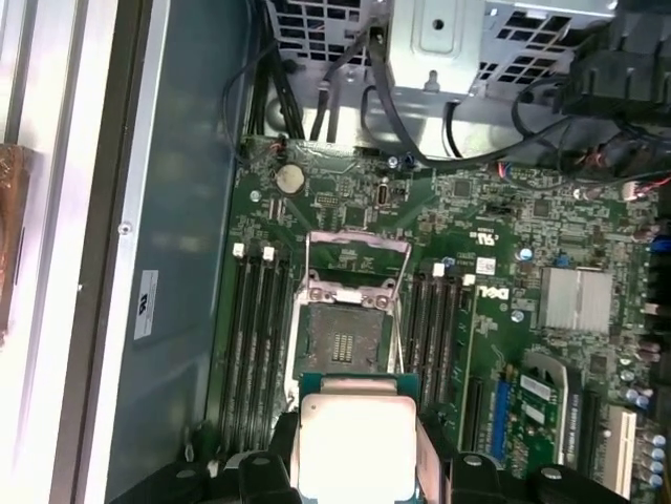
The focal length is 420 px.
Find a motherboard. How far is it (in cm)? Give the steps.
Pixel: (493, 289)
Endpoints: (220, 291), (655, 343)
Size in the image = √((655 − 220)² + (343 − 291)²) = 438 px
Actual size ≈ 31.0 cm
Distance = focal length × actual size / size in the image = 420 × 31.0 / 438 = 29.7 cm
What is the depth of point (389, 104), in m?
0.235
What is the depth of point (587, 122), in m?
0.305
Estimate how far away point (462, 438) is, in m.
0.291
